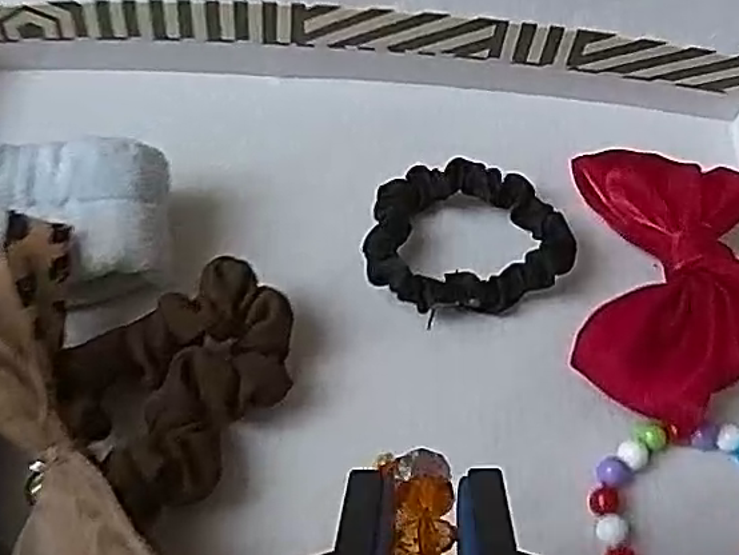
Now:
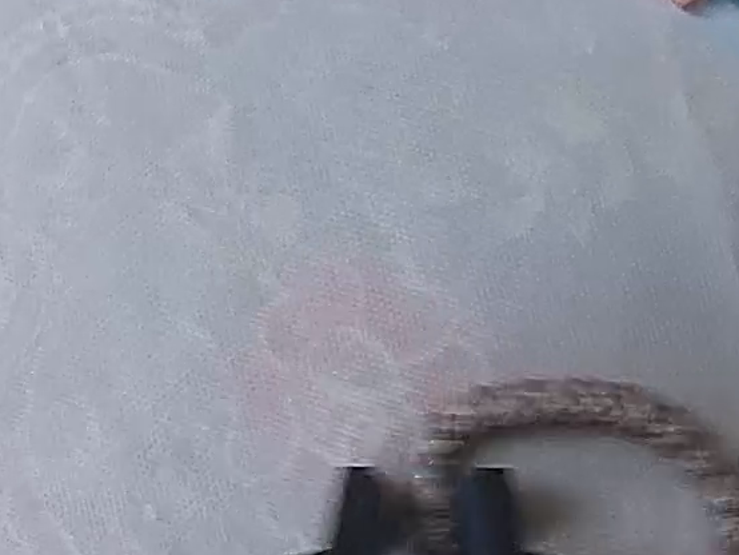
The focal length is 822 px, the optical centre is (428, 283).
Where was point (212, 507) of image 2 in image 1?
out of view
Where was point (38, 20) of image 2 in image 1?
out of view
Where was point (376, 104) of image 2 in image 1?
out of view
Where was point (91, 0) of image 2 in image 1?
out of view
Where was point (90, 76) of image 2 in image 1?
out of view
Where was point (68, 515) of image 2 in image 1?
out of view
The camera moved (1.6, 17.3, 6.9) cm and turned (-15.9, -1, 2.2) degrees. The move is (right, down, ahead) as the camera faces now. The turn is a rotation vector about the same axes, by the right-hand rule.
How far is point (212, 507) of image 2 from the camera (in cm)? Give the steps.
In image 1: out of view, so can't triangulate
Depth ≈ 12.5 cm
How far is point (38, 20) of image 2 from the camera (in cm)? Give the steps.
In image 1: out of view, so can't triangulate
Depth ≈ 14.0 cm
